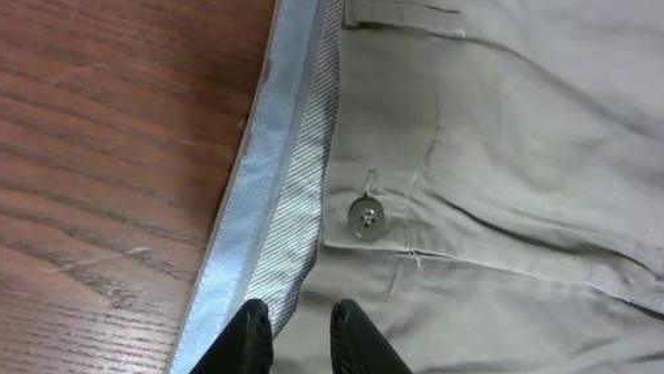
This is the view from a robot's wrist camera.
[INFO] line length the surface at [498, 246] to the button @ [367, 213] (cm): 6.5
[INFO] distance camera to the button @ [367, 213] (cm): 18.1
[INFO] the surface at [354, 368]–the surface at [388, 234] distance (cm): 11.2
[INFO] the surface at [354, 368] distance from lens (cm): 7.4
